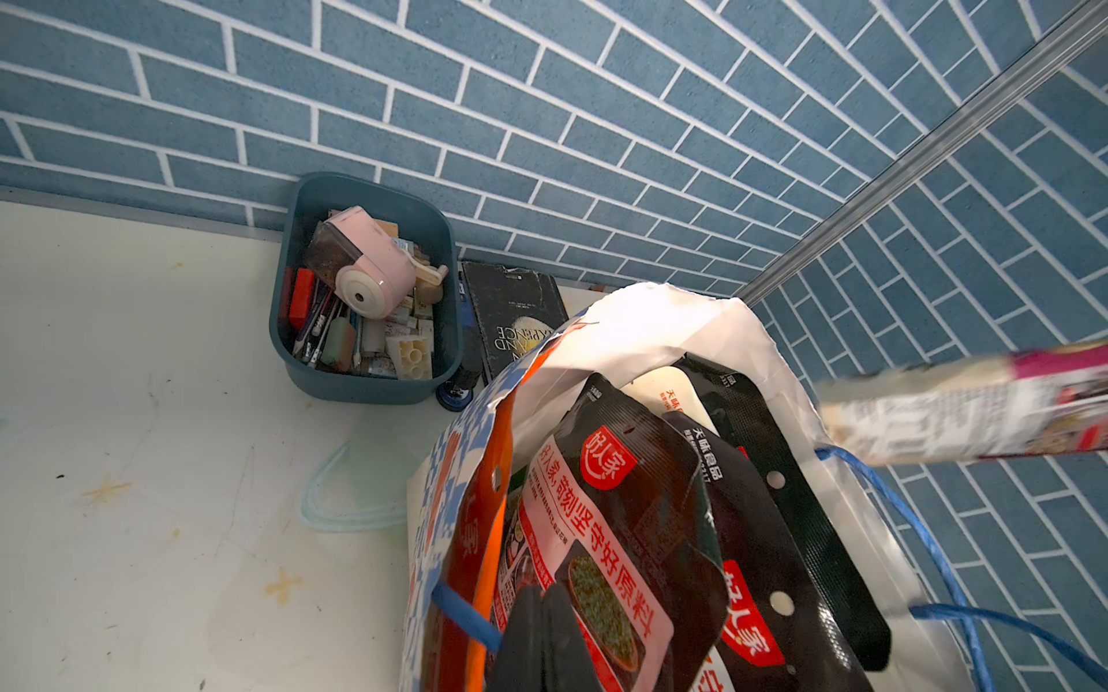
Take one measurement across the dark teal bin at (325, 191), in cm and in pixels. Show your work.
Physical size: about 23.9 cm
Edges: (358, 402), (381, 185)
Apparent size = sqrt((381 - 358)^2 + (402 - 185)^2) = 218 px
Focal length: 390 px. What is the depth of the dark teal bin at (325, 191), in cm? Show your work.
Depth = focal length * physical size / apparent size = 390 * 23.9 / 218 = 42.8 cm
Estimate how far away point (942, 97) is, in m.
0.53
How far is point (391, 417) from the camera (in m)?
0.40
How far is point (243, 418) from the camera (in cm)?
33.8
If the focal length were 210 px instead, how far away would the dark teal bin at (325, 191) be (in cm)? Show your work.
Depth = focal length * physical size / apparent size = 210 * 23.9 / 218 = 23.0 cm
